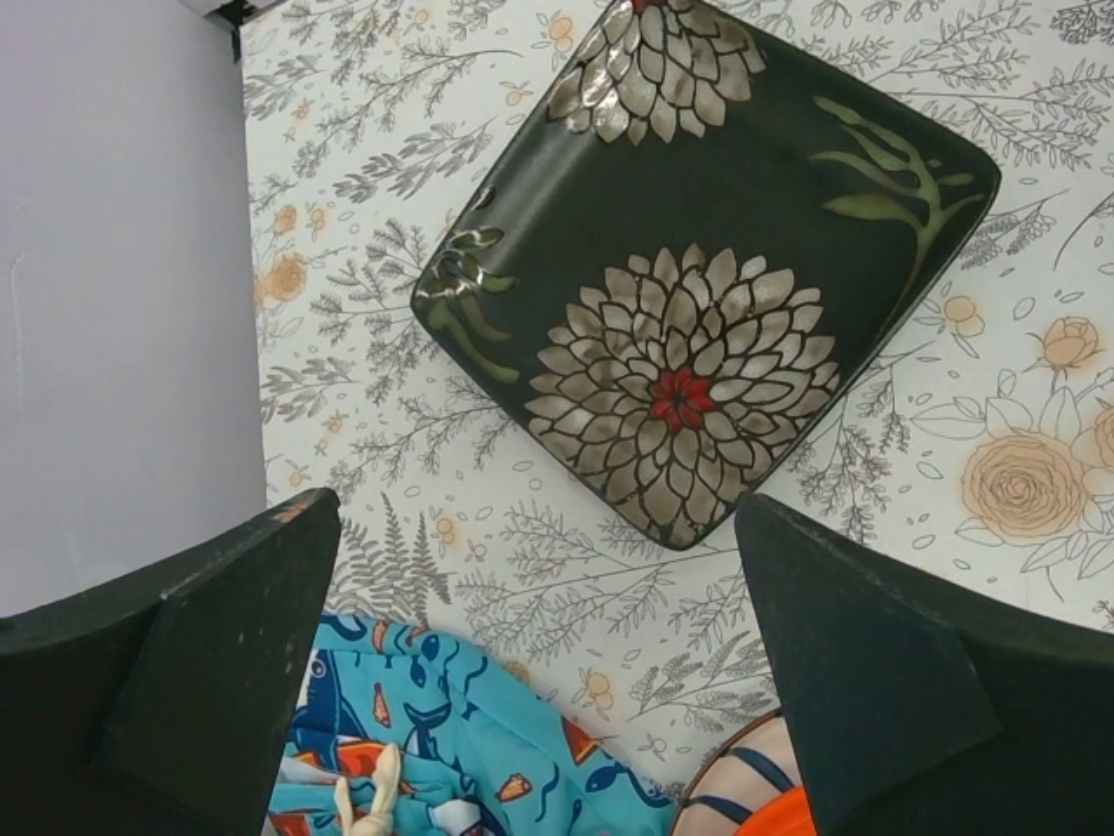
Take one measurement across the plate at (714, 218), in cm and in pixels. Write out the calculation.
Physical size ~ 19.4 cm
Opposite edges: (536, 438), (832, 68)
Apparent size = sqrt((832 - 536)**2 + (438 - 68)**2) = 474 px
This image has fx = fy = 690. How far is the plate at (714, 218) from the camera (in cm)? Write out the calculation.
Depth = focal length * physical size / apparent size = 690 * 19.4 / 474 = 28.2 cm
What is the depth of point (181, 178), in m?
0.438
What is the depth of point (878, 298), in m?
0.264
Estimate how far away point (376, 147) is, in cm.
39.9
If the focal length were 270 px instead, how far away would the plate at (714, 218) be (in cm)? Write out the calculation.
Depth = focal length * physical size / apparent size = 270 * 19.4 / 474 = 11.1 cm
